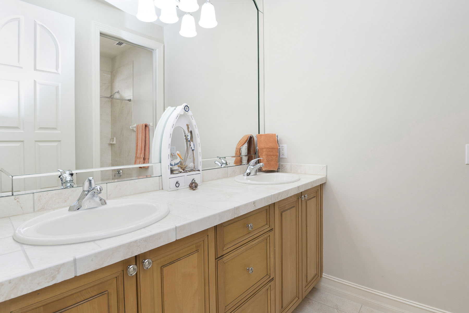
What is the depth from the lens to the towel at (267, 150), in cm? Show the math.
Opposite edges: (267, 133), (270, 171)
Physical span parallel to the image plane ≈ 31.9 cm
Span in pixels = √((270 - 267)² + (171 - 133)²) = 38 px
Focal length ≈ 180 px
Distance = focal length × physical span / span in pixels = 180 × 31.9 / 38 = 151.1 cm
